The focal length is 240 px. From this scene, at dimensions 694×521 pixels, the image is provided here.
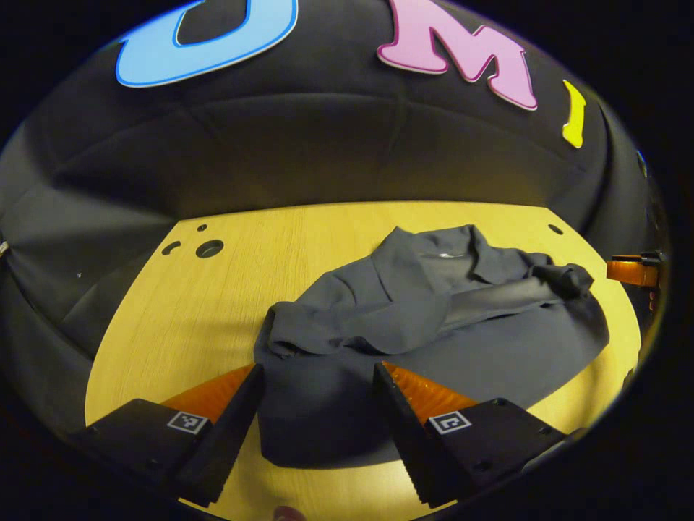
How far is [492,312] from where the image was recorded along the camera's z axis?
246 mm

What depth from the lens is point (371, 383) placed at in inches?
7.06

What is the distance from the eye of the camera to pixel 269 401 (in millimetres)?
161

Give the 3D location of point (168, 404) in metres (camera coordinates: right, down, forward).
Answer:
(-0.081, 0.078, 0.063)

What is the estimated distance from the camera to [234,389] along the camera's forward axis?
9.6 cm

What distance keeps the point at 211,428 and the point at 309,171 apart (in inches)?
15.97

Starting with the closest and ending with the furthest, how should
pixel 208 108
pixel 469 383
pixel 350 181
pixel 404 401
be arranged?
pixel 404 401, pixel 469 383, pixel 208 108, pixel 350 181

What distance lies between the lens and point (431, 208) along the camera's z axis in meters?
0.46

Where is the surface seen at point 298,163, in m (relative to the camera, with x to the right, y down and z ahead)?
(-0.077, -0.187, 0.353)

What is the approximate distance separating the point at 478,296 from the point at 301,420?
0.26 meters

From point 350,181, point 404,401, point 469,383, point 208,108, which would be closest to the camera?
point 404,401

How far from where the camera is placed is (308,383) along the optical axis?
17.9cm

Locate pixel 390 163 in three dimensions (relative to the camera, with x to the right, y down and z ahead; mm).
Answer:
(81, -196, 376)

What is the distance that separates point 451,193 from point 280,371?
49.2 centimetres

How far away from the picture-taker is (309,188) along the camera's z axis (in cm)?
41.0

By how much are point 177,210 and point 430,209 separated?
539 mm

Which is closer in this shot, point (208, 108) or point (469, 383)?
point (469, 383)

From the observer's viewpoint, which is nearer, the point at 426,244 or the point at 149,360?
the point at 149,360

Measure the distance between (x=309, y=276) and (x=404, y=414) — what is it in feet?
0.82

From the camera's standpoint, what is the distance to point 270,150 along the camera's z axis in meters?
0.32

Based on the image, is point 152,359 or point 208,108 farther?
point 208,108

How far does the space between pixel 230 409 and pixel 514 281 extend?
0.39 m

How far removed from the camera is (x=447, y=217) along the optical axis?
0.44m
